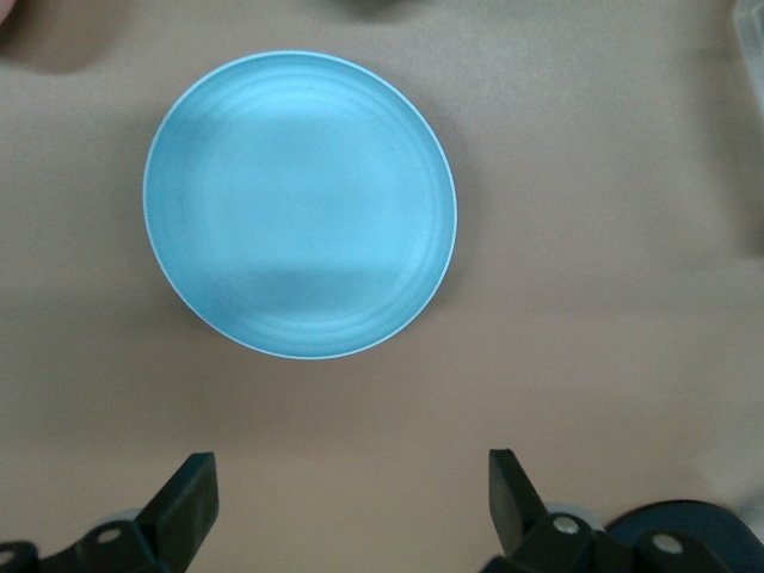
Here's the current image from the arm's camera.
Determine whether the light blue plate located at [301, 199] is within 11 centimetres of the end-effector fingertips. (yes/no)

No

